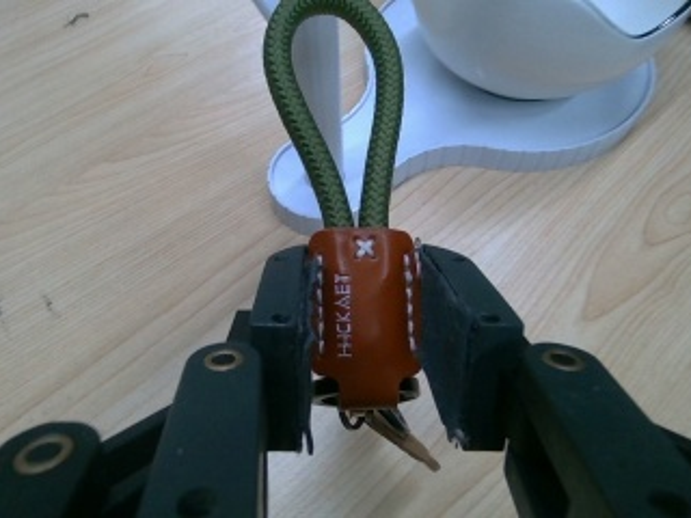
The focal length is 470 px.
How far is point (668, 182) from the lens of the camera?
255 mm

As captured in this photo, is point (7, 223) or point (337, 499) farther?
point (7, 223)

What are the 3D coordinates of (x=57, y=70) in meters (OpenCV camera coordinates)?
(-0.190, -0.125, 0.296)

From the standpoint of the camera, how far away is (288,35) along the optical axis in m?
0.116

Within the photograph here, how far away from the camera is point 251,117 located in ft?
0.906

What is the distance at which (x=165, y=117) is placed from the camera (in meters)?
0.275

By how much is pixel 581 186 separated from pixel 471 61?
88 mm

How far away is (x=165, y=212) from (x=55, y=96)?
0.126 metres

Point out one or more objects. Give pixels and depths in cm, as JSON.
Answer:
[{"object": "keychain", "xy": [359, 314], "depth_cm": 9.4}, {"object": "white stand", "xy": [465, 119], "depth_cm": 25.8}]

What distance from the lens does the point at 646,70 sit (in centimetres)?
27.9

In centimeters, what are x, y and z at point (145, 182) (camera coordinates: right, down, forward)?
(-11.0, -4.2, 25.1)

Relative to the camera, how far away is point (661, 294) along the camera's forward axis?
223 millimetres

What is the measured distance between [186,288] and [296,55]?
0.384 ft

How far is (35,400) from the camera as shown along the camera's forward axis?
0.192 meters

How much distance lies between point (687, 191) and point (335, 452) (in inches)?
8.80

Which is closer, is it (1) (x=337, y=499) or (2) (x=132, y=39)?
(1) (x=337, y=499)

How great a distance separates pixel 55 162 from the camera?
0.845 ft
